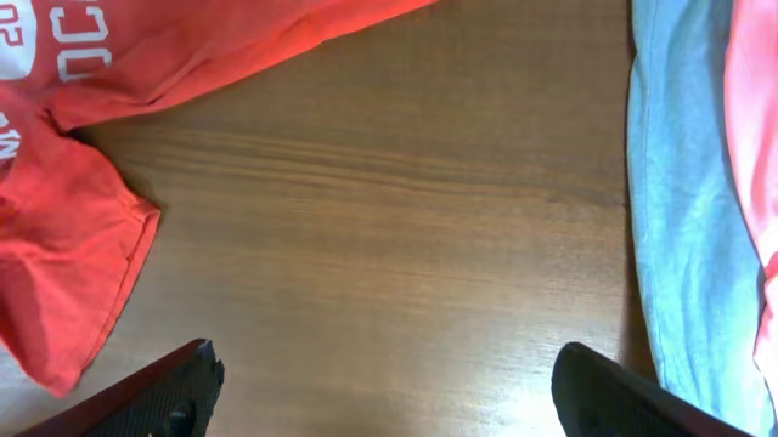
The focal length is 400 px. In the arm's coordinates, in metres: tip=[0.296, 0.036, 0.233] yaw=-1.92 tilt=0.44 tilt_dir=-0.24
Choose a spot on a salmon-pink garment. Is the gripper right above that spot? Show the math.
Salmon-pink garment: at (751, 52)
Going straight down, the gripper lands at: (401, 260)
Gap right in the image ≈ 0.264 m
Gap up in the image ≈ 0.162 m
Image right, in the arm's axes = (cos(yaw), sin(yaw)) = (cos(-1.92), sin(-1.92)) = (-0.342, -0.940)
Image up, in the arm's axes = (-sin(yaw), cos(yaw)) = (0.940, -0.342)
Move = gap right × image right + gap up × image up = 0.264 × (-0.342, -0.940) + 0.162 × (0.940, -0.342) = (0.062, -0.304) m
New position = tip + move = (0.296, 0.036) + (0.062, -0.304) = (0.358, -0.268) m
Length of the move = √(0.062² + (-0.304)²) = 0.310 m
Lined up (within 0.02 m)? 0.310 ≥ 0.02, so no
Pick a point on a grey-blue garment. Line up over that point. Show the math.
Grey-blue garment: at (698, 265)
Going straight down, the gripper lands at: (401, 260)
Gap right in the image ≈ 0.235 m
Gap up in the image ≈ 0.000 m
Image right, in the arm's axes = (cos(yaw), sin(yaw)) = (cos(-1.92), sin(-1.92)) = (-0.342, -0.940)
Image up, in the arm's axes = (-sin(yaw), cos(yaw)) = (0.940, -0.342)
Move = gap right × image right + gap up × image up = 0.235 × (-0.342, -0.940) + 0.000 × (0.940, -0.342) = (-0.080, -0.221) m
New position = tip + move = (0.296, 0.036) + (-0.080, -0.221) = (0.216, -0.185) m
Length of the move = √((-0.080)² + (-0.221)²) = 0.235 m
Lined up to begin with (within 0.02 m)? 0.235 ≥ 0.02, so no
